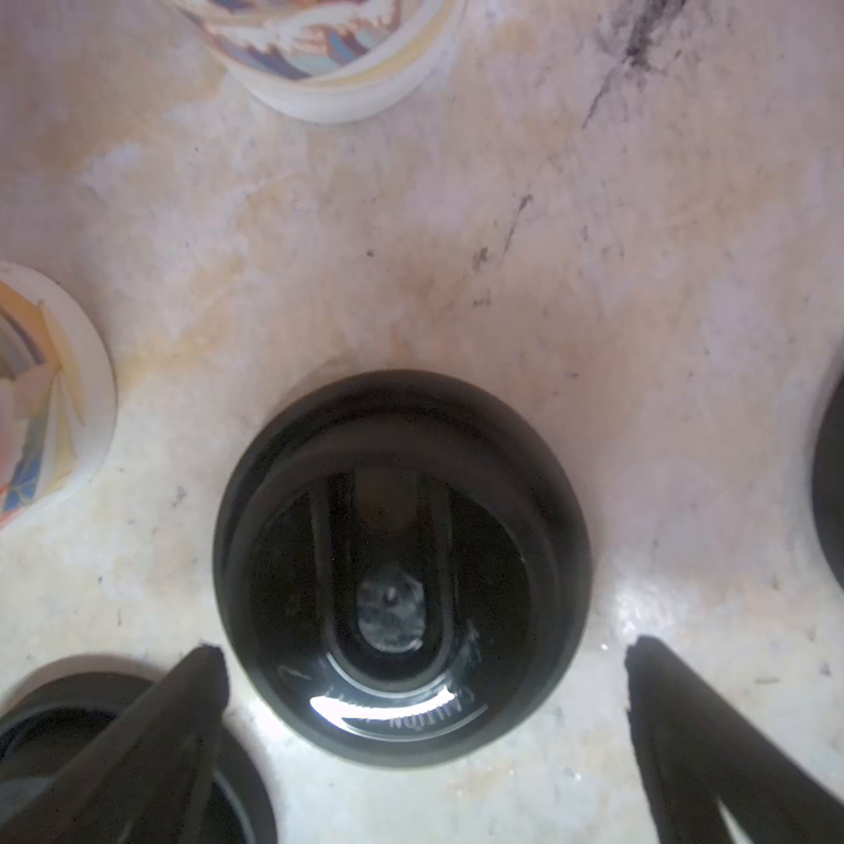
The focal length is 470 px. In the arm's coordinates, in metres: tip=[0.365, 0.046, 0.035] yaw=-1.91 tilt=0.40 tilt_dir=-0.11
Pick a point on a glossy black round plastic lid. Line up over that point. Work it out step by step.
Glossy black round plastic lid: pixel (404, 549)
Spot straight below the gripper: (427, 661)
Error right in the image ≈ -0.006 m
Error up in the image ≈ 0.022 m
Image right, in the arm's axes = (cos(yaw), sin(yaw)) = (cos(-1.91), sin(-1.91)) = (-0.333, -0.943)
Image up, in the arm's axes = (-sin(yaw), cos(yaw)) = (0.943, -0.333)
Move = error right × image right + error up × image up = -0.006 × (-0.333, -0.943) + 0.022 × (0.943, -0.333) = (0.023, -0.002) m
Target = tip + move = (0.365, 0.046) + (0.023, -0.002) = (0.388, 0.044) m
Distance to move = √(0.023² + (-0.002)²) = 0.023 m
Lined up already (within 0.02 m)? 0.023 ≥ 0.02, so no
